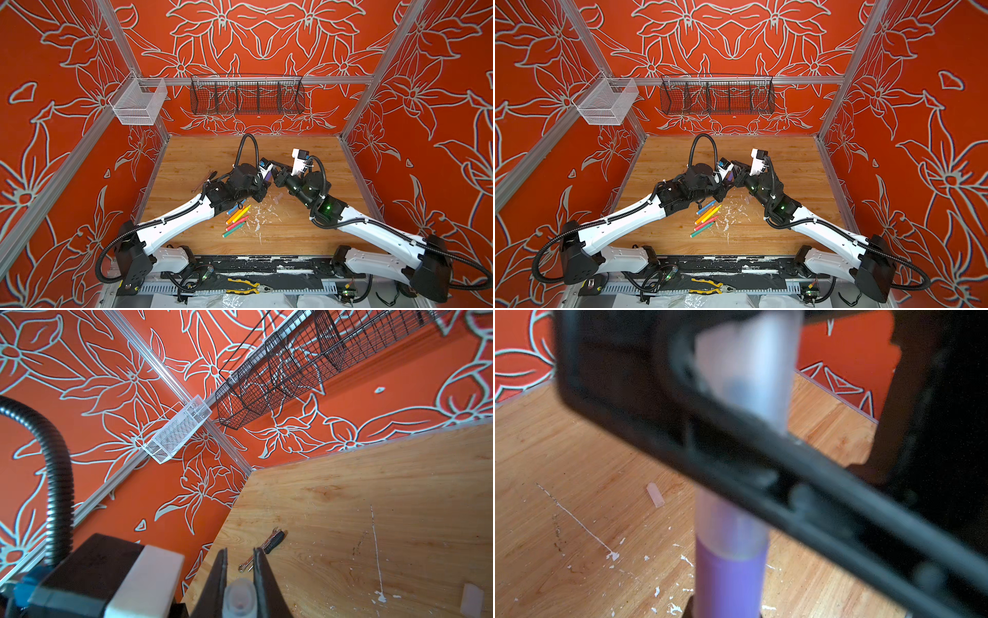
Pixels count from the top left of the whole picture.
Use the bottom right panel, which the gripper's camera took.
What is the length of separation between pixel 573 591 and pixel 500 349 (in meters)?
0.422

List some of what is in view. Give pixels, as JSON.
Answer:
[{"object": "purple pen", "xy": [729, 597]}]

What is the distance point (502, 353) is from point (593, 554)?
391mm

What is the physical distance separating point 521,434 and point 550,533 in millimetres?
192

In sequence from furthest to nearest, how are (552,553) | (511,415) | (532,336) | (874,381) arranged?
(874,381) → (532,336) → (511,415) → (552,553)

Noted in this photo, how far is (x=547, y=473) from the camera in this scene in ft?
1.125

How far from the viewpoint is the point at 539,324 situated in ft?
1.343

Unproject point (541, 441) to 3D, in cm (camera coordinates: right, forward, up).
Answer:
(-35.0, 37.0, 3.7)

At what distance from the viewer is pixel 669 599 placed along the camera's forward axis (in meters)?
0.290

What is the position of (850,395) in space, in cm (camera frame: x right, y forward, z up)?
(27.5, 64.3, 16.3)

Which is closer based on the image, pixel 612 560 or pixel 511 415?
pixel 612 560

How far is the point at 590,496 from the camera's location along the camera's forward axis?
33.8cm

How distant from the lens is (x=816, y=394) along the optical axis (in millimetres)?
571

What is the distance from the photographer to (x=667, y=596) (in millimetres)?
292

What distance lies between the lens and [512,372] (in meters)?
0.409

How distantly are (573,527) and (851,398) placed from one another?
2.196 ft

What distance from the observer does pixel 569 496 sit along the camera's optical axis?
33.1 centimetres

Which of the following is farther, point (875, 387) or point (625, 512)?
point (875, 387)
